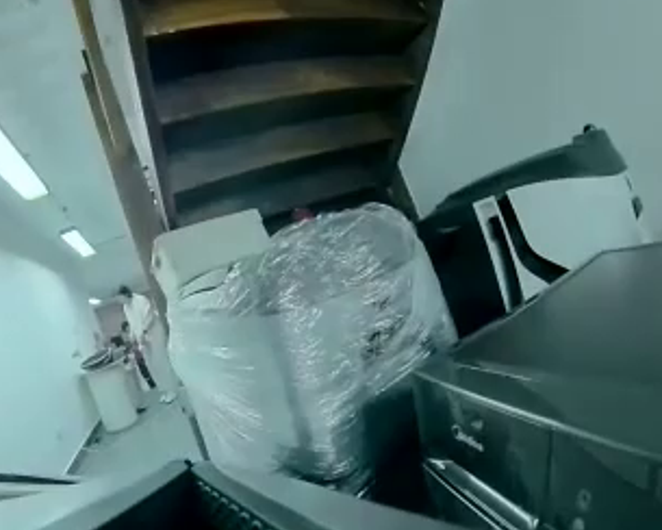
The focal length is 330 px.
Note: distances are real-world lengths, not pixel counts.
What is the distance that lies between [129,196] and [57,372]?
2336 millimetres

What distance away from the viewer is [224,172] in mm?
1203

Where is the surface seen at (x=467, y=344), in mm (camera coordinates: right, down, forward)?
(179, 96, 435)

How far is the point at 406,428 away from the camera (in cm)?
56.5

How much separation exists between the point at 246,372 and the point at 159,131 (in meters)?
0.832

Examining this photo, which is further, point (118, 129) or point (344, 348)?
point (118, 129)

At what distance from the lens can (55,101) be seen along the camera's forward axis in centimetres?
147.5

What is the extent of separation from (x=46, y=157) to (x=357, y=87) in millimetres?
2303

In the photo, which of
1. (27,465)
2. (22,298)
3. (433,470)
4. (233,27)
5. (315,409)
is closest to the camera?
(433,470)

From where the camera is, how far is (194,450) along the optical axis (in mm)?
1963

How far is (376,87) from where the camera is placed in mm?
1356

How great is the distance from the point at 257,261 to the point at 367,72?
115.3 cm

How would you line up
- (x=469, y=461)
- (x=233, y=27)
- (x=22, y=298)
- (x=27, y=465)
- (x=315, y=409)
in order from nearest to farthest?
(x=469, y=461), (x=315, y=409), (x=233, y=27), (x=27, y=465), (x=22, y=298)

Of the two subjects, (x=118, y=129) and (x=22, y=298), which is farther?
(x=22, y=298)

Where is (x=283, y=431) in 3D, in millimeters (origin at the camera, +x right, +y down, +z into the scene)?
(-68, 285, 528)

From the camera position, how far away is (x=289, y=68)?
115.3 cm

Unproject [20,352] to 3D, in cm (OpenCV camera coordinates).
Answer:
(-228.0, 63.7, 165.7)

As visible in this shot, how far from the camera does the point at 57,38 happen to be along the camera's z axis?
112.3cm

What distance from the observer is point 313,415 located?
1.725 feet

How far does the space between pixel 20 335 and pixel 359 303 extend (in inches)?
108.23

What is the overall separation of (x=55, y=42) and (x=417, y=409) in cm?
209.4

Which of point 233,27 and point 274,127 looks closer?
point 233,27

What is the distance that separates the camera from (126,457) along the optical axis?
2.020 m
